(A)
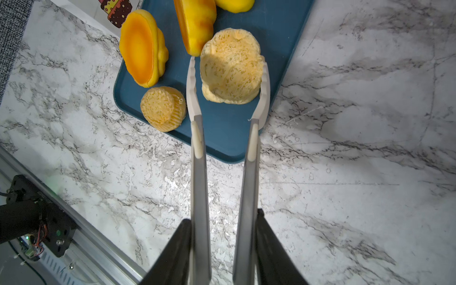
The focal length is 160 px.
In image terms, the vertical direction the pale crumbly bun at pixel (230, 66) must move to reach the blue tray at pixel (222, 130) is down.
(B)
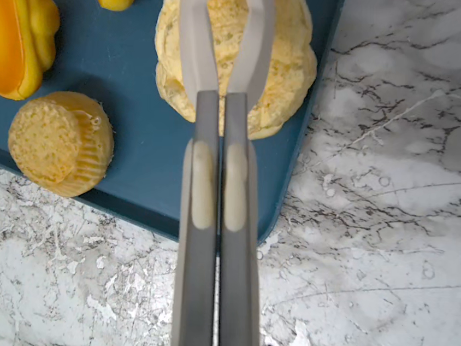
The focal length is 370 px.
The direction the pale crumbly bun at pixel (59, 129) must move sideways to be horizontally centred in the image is right.
